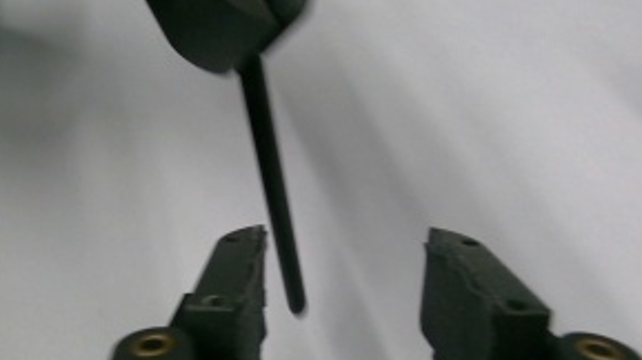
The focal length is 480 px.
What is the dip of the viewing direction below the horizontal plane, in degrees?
53
